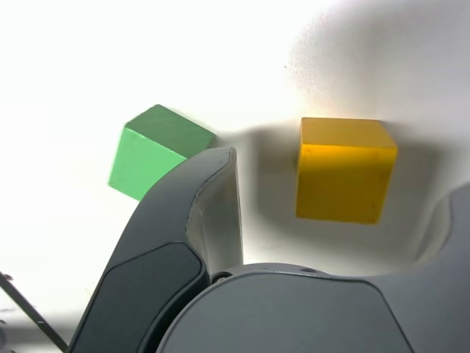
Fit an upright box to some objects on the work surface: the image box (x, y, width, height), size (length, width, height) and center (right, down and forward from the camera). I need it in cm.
yellow cube: [296, 118, 101, 106]; [3.9, 3.9, 4.2]; [5.2, -0.6, 14.7] cm
green cube: [109, 105, 105, 96]; [3.9, 3.9, 4.1]; [-4.0, -1.2, 16.5] cm

